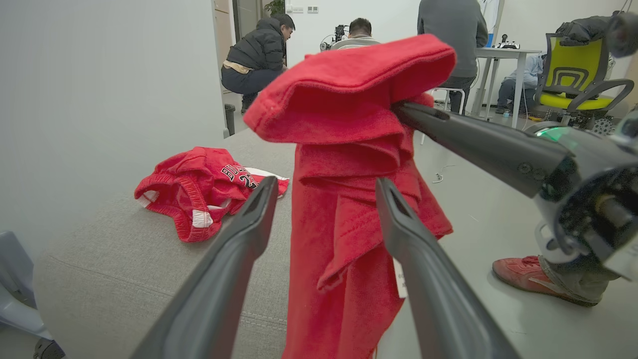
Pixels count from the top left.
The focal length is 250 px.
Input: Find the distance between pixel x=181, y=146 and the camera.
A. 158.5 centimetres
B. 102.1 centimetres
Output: B. 102.1 centimetres
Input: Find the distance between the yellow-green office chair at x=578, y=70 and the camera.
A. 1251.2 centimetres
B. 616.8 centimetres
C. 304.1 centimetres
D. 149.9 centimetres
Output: D. 149.9 centimetres
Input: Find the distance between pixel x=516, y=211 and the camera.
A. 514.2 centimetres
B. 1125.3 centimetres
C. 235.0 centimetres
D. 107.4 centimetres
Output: D. 107.4 centimetres
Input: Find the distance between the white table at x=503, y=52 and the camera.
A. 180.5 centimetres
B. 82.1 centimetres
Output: A. 180.5 centimetres
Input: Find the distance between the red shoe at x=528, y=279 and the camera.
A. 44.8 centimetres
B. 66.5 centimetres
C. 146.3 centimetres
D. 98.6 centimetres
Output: B. 66.5 centimetres
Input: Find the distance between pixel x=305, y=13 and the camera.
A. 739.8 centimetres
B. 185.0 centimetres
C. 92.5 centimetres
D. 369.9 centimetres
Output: D. 369.9 centimetres
